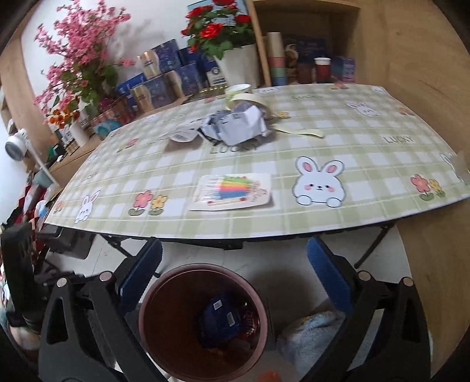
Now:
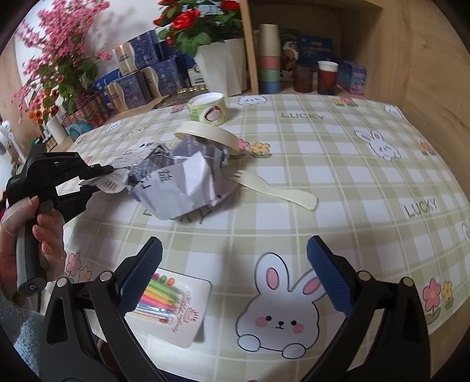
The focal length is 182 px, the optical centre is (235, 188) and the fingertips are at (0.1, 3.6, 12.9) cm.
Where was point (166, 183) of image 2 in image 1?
[237, 120]
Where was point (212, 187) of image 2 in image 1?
[263, 124]
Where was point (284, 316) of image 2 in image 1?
[320, 183]
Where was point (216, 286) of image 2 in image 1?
[274, 174]
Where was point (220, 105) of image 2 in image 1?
[249, 91]
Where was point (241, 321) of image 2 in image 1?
[295, 188]
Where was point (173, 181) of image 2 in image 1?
[241, 119]
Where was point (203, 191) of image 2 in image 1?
[259, 125]
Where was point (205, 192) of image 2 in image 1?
[259, 126]
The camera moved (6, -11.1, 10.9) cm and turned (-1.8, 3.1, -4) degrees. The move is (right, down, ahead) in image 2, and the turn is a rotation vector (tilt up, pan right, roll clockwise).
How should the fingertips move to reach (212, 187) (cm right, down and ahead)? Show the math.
Same point in image 1: (263, 124)
Lens distortion: too large to triangulate
Estimated depth: about 17.3 cm
Right of the camera = (x - centre x) * depth / focal length = (212 - 235) * 17.3 / 182 = -2.2 cm
Down from the camera = (y - centre y) * depth / focal length = (187 - 188) * 17.3 / 182 = -0.1 cm
From the fingertips = (right, down, depth) - fingertips = (-2.2, -0.1, 17.3) - (0.1, 3.6, 12.9) = (-2.3, -3.7, 4.4) cm
Is that point where the fingertips would close? no
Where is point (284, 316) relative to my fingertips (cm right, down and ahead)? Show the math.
Same point in image 1: (320, 183)
Lens distortion: too large to triangulate
Estimated depth: about 11.8 cm
Right of the camera: about 4.1 cm
Down from the camera: about 10.6 cm
From the fingertips = (right, down, depth) - fingertips = (4.1, 10.6, 11.8) - (0.1, 3.6, 12.9) = (4.0, 7.0, -1.1) cm
Is that point where the fingertips would close? no
